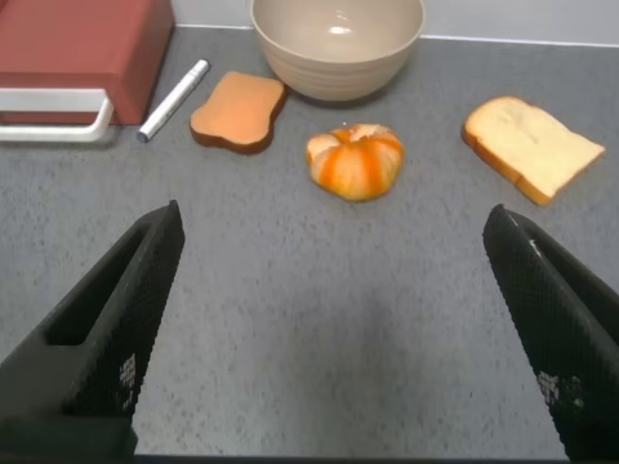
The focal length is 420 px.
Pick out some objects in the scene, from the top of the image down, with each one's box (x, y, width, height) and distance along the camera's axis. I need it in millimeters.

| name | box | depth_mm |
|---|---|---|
| beige bowl | [251, 0, 175, 102] | 554 |
| white marker | [137, 59, 72, 84] | 528 |
| bread slice | [191, 72, 95, 83] | 486 |
| bread slice | [463, 97, 142, 109] | 468 |
| orange pumpkin bread | [307, 124, 97, 77] | 421 |

